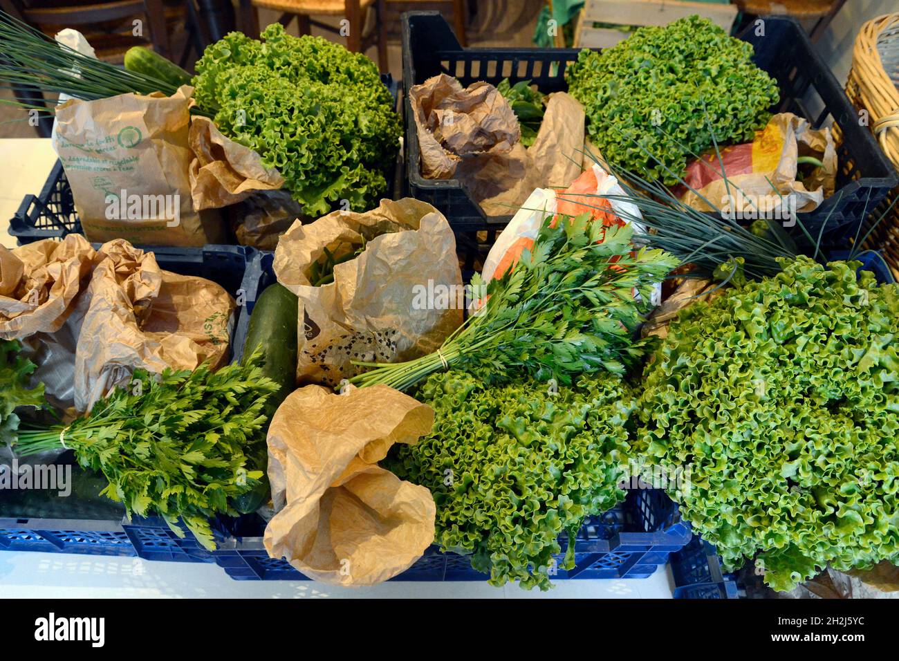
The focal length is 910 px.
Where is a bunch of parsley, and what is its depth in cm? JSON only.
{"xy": [173, 442], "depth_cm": 85.3}
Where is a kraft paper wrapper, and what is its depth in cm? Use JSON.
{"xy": [347, 486], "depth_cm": 87.6}
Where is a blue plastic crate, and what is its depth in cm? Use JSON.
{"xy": [594, 547], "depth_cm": 90.0}
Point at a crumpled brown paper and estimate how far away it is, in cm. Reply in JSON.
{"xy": [153, 168], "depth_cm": 101.9}
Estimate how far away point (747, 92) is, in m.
1.092
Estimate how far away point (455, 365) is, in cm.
93.8
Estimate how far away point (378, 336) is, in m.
0.949
